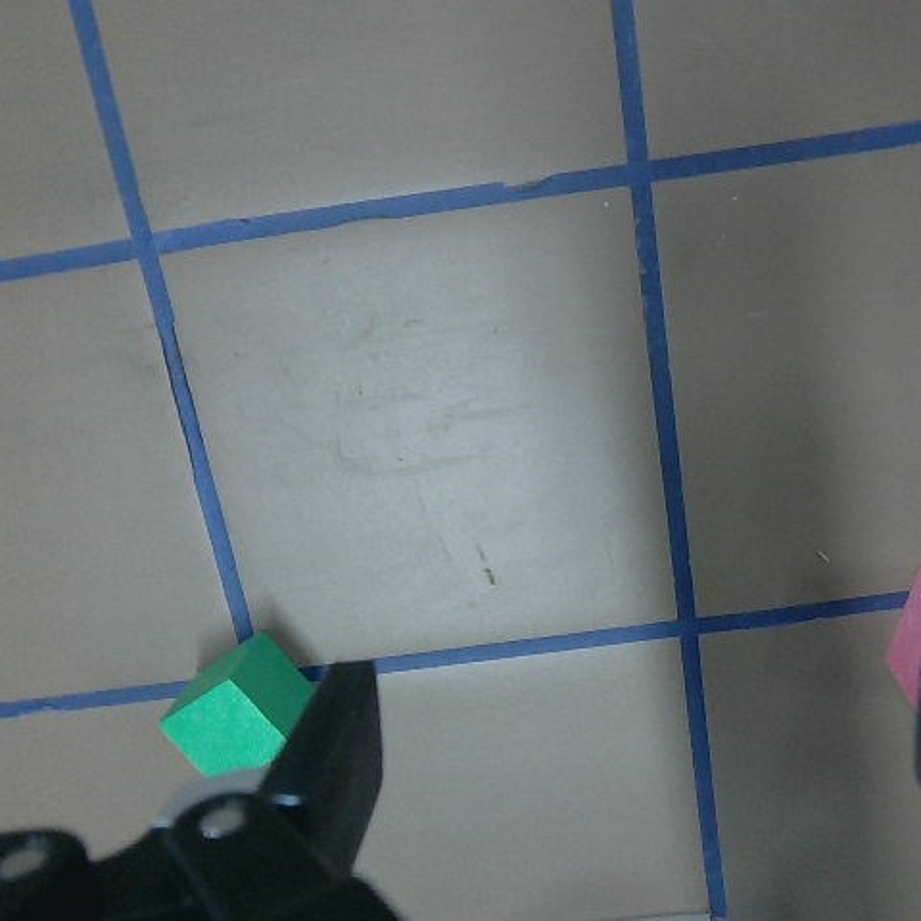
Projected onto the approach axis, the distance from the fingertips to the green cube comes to 25.5 centimetres.
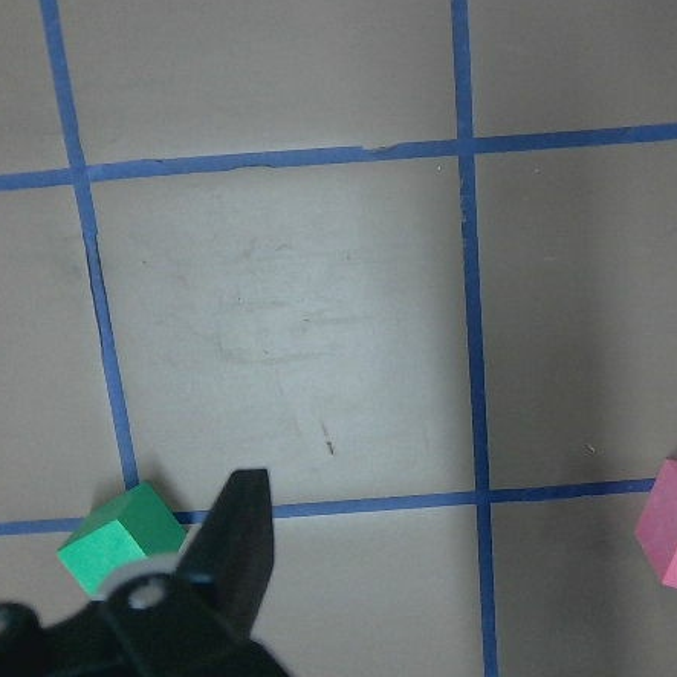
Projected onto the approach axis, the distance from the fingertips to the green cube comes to 25.8 centimetres.
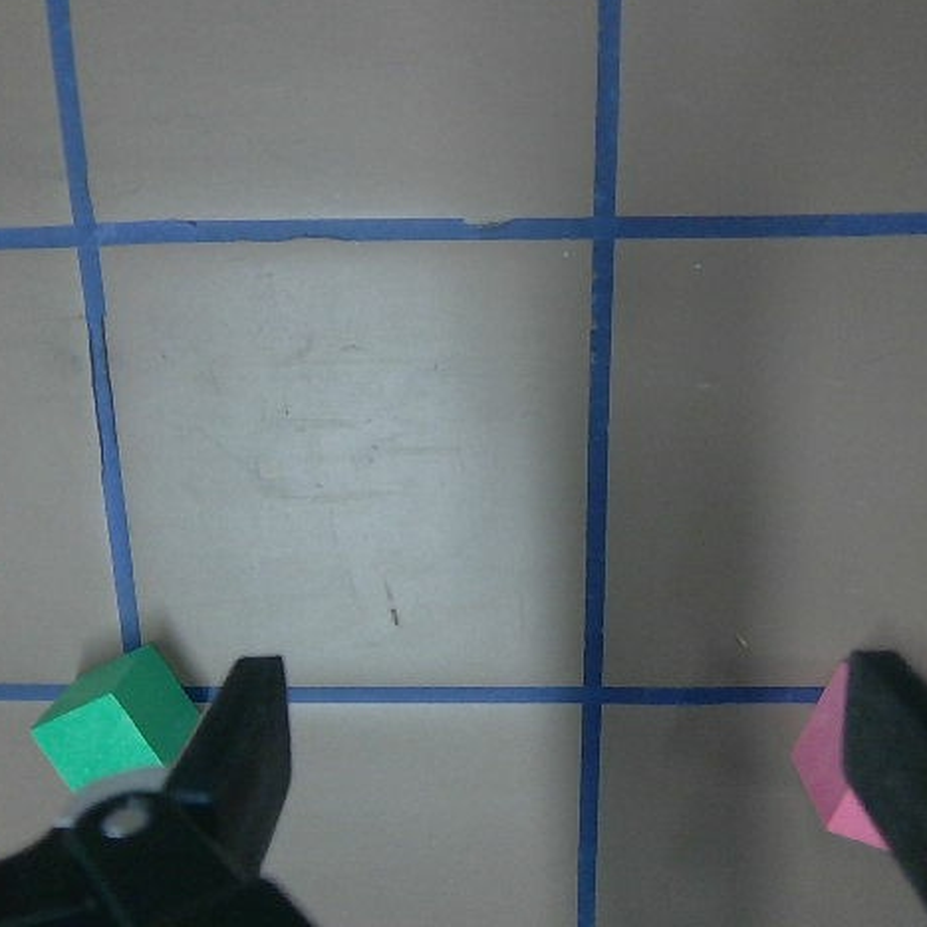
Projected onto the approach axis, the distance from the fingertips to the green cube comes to 24.8 centimetres.
